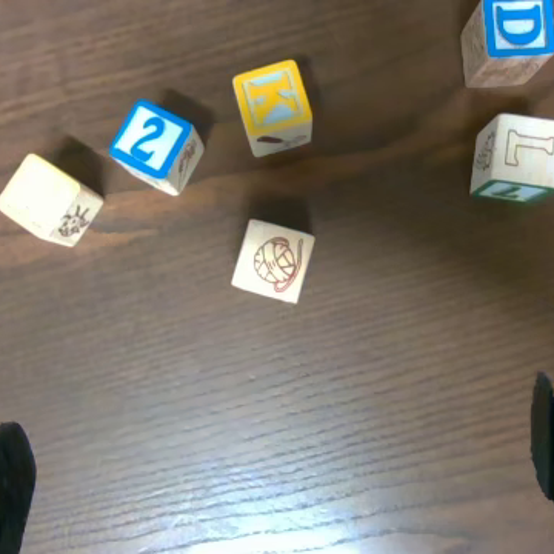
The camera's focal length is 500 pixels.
Input: How far does the arm still need to advance before the fingertips are even with the pale-topped wooden cube @ (48, 202)?
Output: 145 millimeters
Input: From fingertips to the drawing-faced cube @ (519, 140), what's the distance?
Output: 191 millimeters
Input: Give the two-axis move, ignoring depth, that centers the gripper on the pale-topped wooden cube @ (48, 202).
Output: Left: 101 millimeters and up: 8 millimeters
